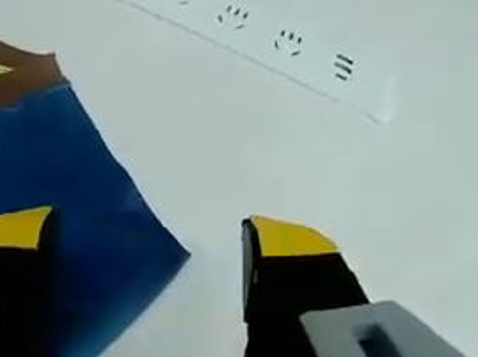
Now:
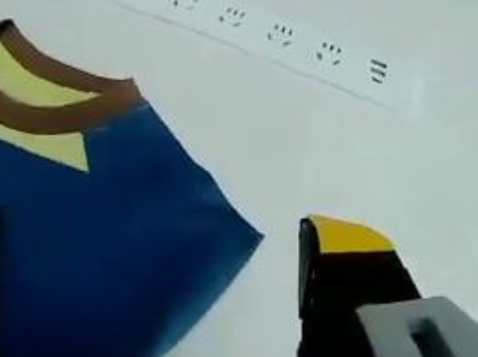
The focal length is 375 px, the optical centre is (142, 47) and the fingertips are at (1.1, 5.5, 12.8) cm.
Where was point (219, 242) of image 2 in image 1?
[137, 253]
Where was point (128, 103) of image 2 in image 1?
[45, 81]
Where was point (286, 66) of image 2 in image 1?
[238, 53]
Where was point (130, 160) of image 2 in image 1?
[39, 148]
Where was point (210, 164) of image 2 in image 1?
[133, 158]
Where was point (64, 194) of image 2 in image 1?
out of view
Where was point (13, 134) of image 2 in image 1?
out of view
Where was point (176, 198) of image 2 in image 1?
[88, 196]
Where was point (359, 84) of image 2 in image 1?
[319, 79]
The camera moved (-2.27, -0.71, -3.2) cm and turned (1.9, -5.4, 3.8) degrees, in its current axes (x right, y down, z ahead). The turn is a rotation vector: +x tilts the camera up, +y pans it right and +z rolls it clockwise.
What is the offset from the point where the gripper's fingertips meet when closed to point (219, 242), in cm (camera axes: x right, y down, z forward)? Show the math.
Match in image 1: (137, 253)
Lens distortion: too large to triangulate
Estimated depth ≈ 16.6 cm
Right of the camera ≈ 3.8 cm
Down from the camera ≈ 9.7 cm
Offset = (right, down, depth) − fingertips = (3.8, 9.7, 16.6) − (1.1, 5.5, 12.8) = (2.7, 4.2, 3.8) cm
Is that point where the fingertips would close? no
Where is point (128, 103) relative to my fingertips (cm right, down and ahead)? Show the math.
Match in image 1: (45, 81)
Lens distortion: small
With the camera's turn undone = (45, 81) rotated by (-1.9, 5.4, -3.8) degrees = (84, 98)
Disparity in x = 84 − 128 = -44 px
Pixels from centre = 84 − 142 = -58 px
Depth = (focal length × move right − pixels from centre × move ahead) / disparity = (375 × (-2.27) − (-58) × (-3.2)) / (-44) = (-851.25 − 185.6) / (-44) = -1036.85 / (-44) = 23.6 cm
Right of the camera = (x − centre x) × depth / focal length = (128 − 142) × 23.6 / 375 = -0.9 cm
Down from the camera = (y − centre y) × depth / focal length = (103 − 47) × 23.6 / 375 = 3.5 cm
Offset = (right, down, depth) − fingertips = (-0.9, 3.5, 23.6) − (1.1, 5.5, 12.8) = (-2.0, -2.0, 10.8) cm
Is that point where the fingertips would close? no
